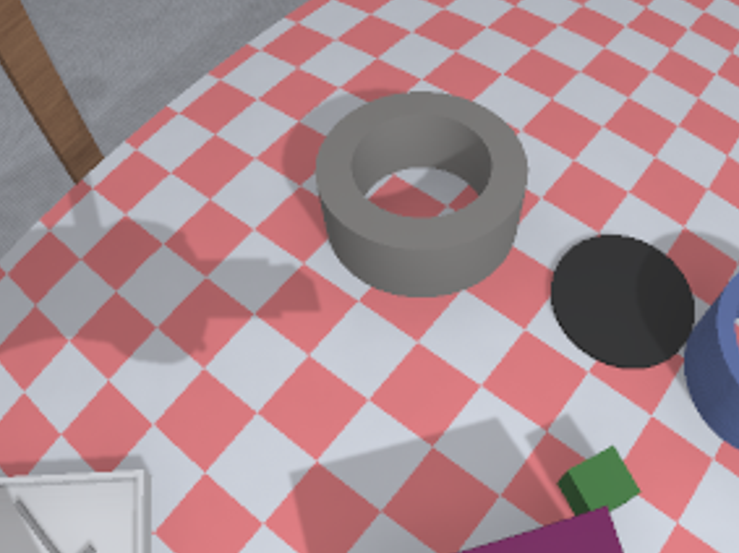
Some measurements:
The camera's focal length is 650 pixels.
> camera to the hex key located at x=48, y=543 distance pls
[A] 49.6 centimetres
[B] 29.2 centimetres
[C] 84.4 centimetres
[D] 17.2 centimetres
B
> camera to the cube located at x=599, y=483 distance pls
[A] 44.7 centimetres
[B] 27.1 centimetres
B
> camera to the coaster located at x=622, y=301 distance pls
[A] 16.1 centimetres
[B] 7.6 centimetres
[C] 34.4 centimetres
C
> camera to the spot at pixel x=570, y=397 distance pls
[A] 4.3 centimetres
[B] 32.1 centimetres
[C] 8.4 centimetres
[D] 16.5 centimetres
B
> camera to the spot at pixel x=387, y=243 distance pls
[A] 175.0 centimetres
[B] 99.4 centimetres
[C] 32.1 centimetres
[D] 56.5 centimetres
C
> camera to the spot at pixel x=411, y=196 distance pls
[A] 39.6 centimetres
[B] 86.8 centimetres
A
